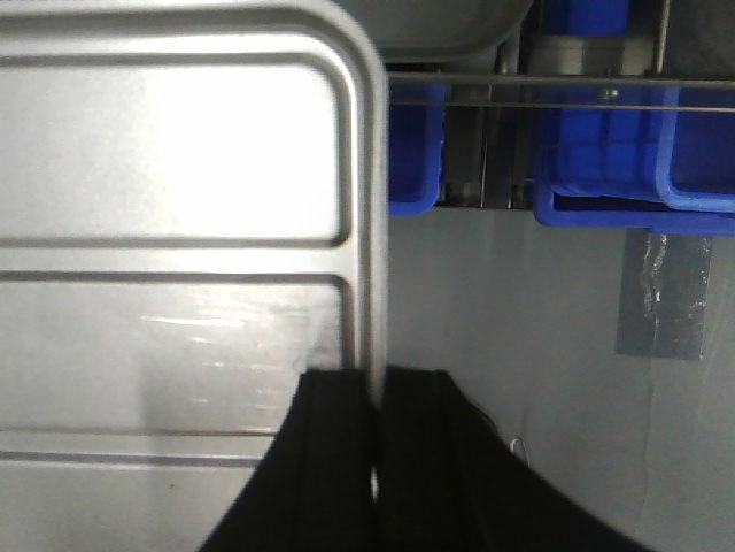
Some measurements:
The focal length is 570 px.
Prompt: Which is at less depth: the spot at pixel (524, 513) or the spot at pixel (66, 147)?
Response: The spot at pixel (524, 513).

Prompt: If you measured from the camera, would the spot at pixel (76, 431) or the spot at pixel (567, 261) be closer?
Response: The spot at pixel (76, 431) is closer.

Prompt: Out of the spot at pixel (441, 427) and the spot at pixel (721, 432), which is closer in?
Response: The spot at pixel (441, 427) is the nearer one.

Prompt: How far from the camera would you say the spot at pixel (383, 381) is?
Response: Approximately 4 in.

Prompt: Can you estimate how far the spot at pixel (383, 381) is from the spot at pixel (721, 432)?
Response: That's roughly 40 in.

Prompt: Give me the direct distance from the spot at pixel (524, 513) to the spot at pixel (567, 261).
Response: Just about 41 in.

